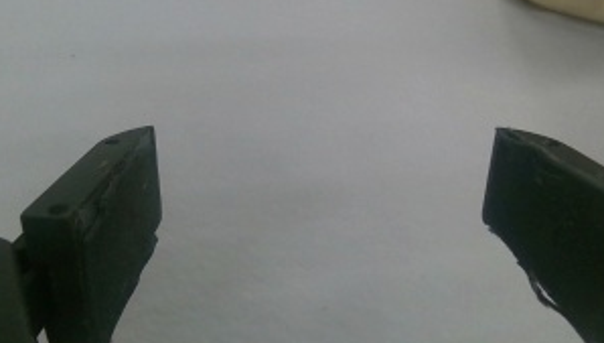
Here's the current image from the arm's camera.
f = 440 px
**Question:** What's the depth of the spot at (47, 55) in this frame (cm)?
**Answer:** 15.2 centimeters

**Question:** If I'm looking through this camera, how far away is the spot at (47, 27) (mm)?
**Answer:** 157 millimeters

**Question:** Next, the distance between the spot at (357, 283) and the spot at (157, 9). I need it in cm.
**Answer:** 13.0 centimeters

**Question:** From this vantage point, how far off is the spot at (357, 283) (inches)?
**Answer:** 5.5 inches

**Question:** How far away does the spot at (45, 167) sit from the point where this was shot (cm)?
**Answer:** 13.4 centimeters

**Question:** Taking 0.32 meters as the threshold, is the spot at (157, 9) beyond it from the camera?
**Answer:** no

